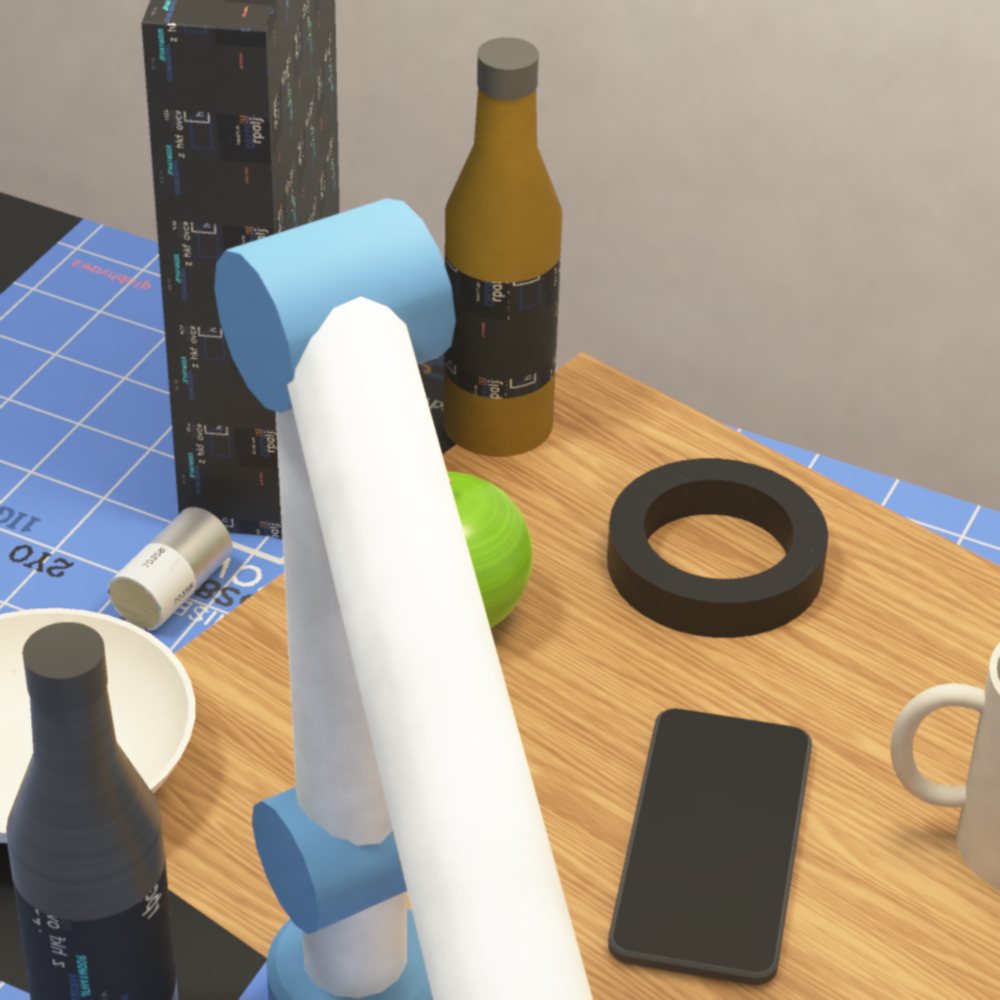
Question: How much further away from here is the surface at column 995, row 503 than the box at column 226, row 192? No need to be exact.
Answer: 58cm

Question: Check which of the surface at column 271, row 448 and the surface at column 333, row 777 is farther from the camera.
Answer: the surface at column 271, row 448

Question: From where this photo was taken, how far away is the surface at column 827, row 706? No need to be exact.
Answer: 128cm

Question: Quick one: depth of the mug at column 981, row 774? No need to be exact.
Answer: 117cm

